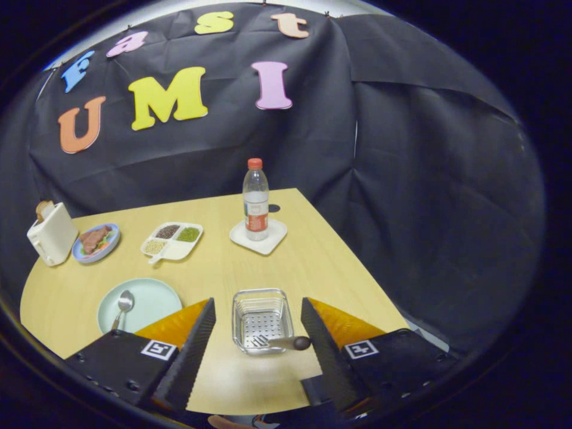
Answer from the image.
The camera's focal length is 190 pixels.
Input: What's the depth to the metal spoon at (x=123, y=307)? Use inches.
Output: It's roughly 9.1 in from the lens.
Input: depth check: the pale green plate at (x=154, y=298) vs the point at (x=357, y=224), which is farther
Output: Looks like the point at (x=357, y=224).
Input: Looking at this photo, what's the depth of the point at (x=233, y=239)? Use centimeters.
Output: About 48.6 cm from the camera.
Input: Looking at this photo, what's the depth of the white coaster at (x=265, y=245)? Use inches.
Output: That's 18.6 in.
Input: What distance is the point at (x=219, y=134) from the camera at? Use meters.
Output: Around 0.736 m.
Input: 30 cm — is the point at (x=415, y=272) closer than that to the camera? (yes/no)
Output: no
